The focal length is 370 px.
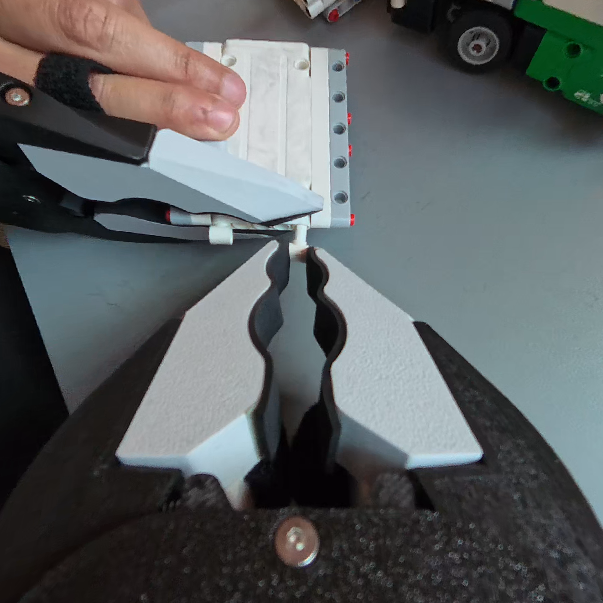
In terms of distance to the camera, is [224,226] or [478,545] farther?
[224,226]

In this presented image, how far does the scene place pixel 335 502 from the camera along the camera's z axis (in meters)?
0.15

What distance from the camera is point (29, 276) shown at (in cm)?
19.4

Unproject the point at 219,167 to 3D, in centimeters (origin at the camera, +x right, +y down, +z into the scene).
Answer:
(-2.8, -4.7, 12.6)

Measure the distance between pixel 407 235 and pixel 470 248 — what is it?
27mm

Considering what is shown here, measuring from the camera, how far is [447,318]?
0.15 m

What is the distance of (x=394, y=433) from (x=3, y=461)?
0.619 feet

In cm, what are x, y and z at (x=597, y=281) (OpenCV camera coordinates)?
(12.0, -0.9, 14.8)

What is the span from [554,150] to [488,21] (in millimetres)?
62

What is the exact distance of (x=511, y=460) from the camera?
0.06 m

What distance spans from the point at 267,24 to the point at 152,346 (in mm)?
206

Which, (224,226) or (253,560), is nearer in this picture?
(253,560)

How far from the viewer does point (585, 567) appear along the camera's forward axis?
51mm

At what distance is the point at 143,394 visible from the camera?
7.6cm

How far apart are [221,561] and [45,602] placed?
2.1 cm

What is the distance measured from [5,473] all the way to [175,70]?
186mm

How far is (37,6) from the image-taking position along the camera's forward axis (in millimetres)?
112

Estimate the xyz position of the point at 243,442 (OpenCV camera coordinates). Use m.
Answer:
(-0.011, 0.026, 0.070)

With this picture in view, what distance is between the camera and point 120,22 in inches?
4.59

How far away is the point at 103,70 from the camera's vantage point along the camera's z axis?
0.396 ft
